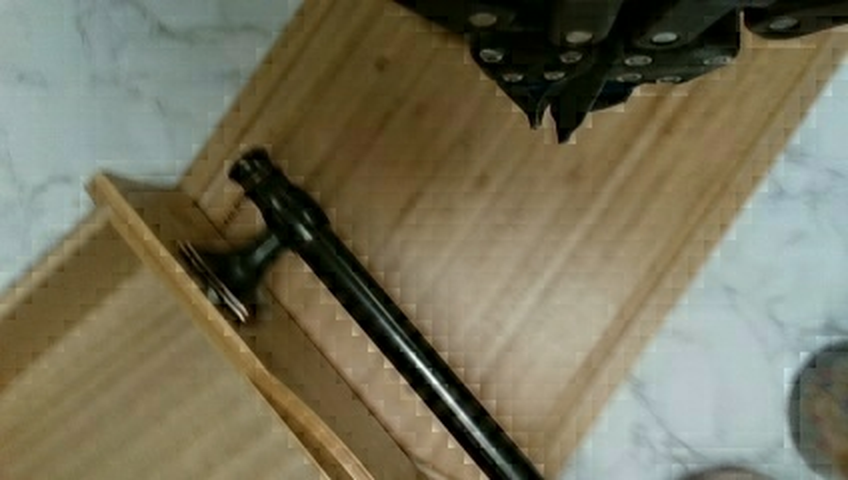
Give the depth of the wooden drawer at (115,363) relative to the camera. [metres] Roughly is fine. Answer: 0.38 meters
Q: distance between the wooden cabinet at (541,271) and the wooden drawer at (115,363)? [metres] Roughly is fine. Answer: 0.27 meters
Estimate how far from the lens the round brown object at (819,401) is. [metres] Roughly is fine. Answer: 0.37 meters
